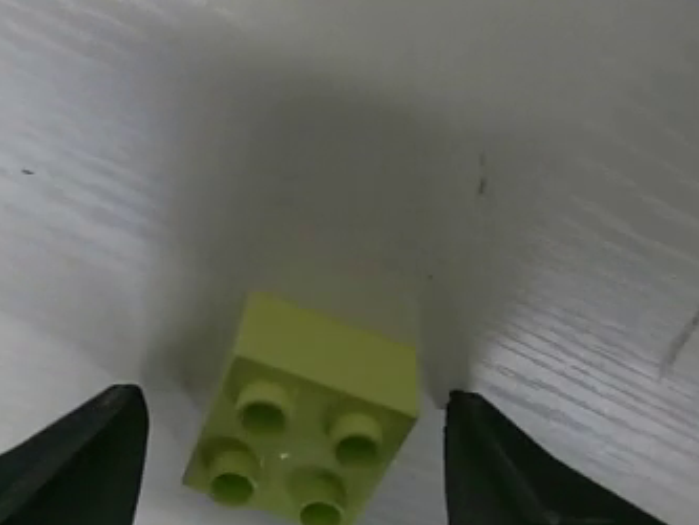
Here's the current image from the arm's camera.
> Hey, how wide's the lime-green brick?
3.1 centimeters
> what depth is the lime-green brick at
13.3 centimeters
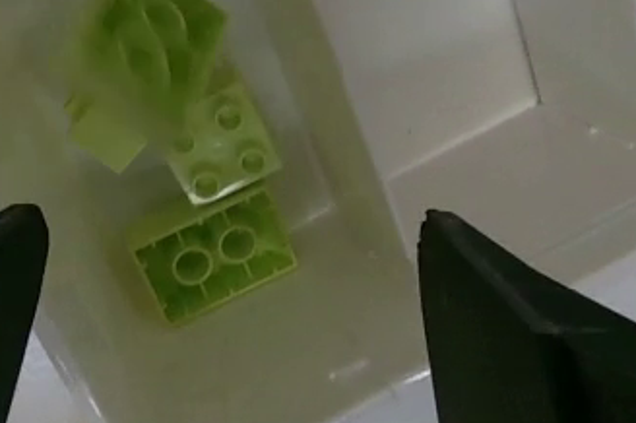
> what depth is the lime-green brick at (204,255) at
24.3 centimeters
